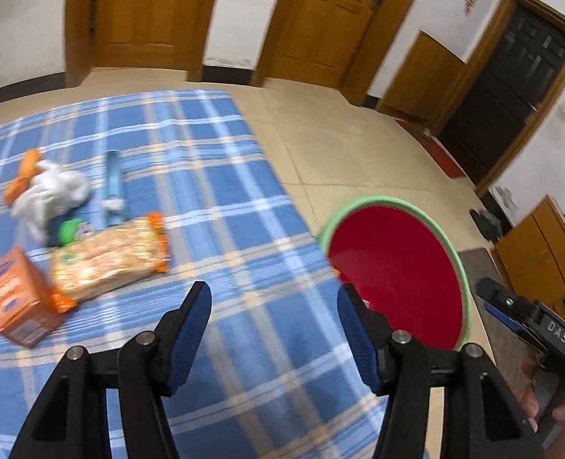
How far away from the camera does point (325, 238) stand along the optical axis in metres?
0.29

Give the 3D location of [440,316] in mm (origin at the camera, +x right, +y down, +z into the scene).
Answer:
(241, 135, 330)

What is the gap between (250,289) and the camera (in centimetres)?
19.4

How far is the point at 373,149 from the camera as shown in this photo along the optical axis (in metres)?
1.59

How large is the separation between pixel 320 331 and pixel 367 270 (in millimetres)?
302

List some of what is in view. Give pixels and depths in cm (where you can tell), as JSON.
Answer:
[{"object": "blue plaid tablecloth", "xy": [237, 193], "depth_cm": 24.8}, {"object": "cracker packet", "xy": [111, 257], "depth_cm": 15.1}, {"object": "low wooden cabinet", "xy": [542, 253]}, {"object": "blue tube", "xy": [113, 181], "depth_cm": 20.1}, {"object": "white crumpled wad", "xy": [50, 193]}, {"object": "orange box", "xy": [15, 303]}]

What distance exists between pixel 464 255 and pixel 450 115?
1732mm

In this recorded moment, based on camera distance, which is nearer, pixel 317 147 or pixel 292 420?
pixel 292 420

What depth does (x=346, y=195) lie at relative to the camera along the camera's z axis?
3.961 feet

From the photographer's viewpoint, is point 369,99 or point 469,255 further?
point 369,99

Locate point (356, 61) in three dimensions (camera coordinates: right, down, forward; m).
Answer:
(0.643, -1.428, 1.819)

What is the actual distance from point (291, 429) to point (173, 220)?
0.19m

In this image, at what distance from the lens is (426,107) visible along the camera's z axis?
2113 mm

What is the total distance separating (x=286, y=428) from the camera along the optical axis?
0.451 feet

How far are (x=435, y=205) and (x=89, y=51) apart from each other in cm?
264.3

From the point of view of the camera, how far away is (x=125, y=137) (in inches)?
9.75

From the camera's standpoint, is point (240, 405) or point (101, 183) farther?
point (101, 183)

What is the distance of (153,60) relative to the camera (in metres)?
1.41
